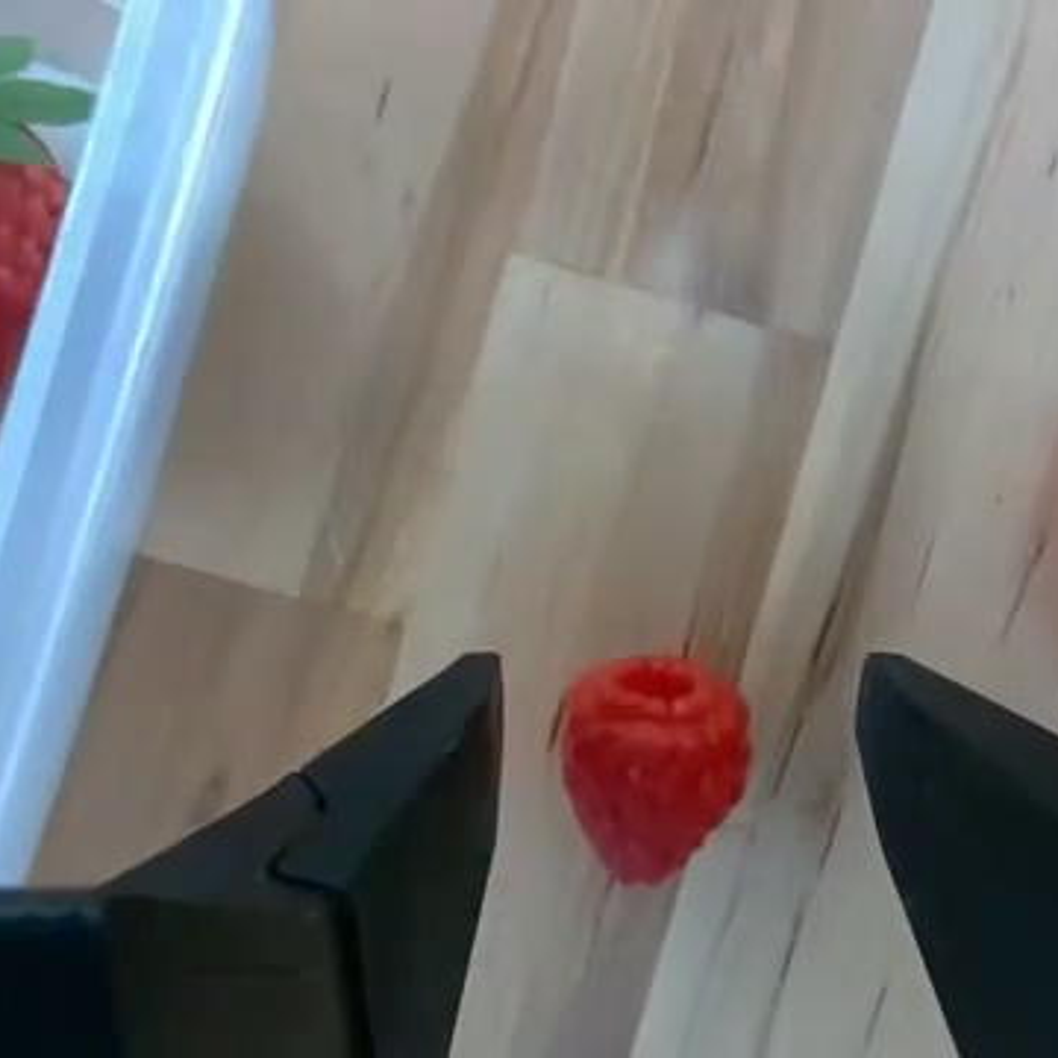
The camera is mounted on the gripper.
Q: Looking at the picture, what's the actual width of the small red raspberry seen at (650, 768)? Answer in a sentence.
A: A gripper closing on the small red raspberry seen at (650, 768) needs an opening of about 22 millimetres.
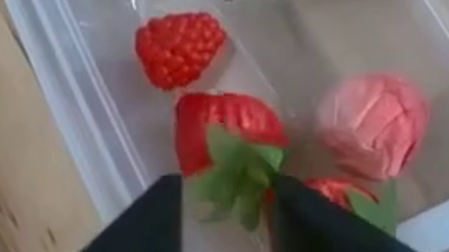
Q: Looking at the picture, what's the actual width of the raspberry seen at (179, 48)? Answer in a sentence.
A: A gripper closing on the raspberry seen at (179, 48) needs an opening of about 27 millimetres.
